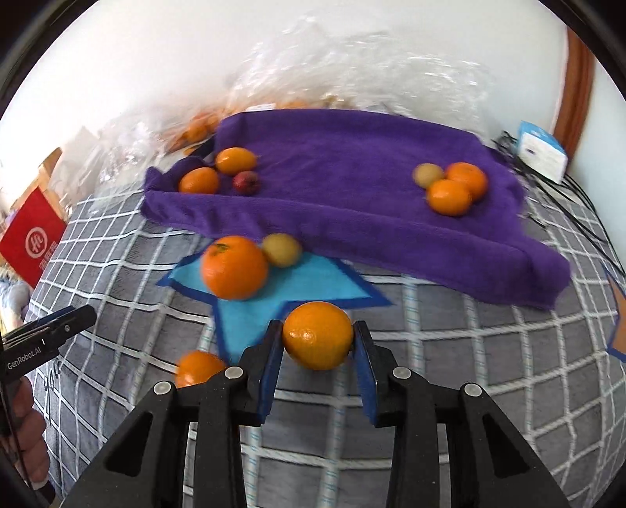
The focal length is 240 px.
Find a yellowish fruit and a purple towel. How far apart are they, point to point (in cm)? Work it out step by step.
Yellowish fruit: at (281, 249), depth ≈ 15.4 cm
Purple towel: at (352, 164), depth ≈ 23.2 cm
Difference in the image plane ≈ 11.1 cm
Depth difference = 23.2 - 15.4 = 7.8 cm
Straight-line distance = sqrt(difference in the image plane^2 + depth difference^2) = sqrt(11.1^2 + 7.8^2) = 13.6 cm
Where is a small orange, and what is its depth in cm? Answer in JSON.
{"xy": [197, 367], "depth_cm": 10.4}
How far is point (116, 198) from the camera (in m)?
0.25
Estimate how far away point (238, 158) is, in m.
0.22
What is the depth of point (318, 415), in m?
0.11
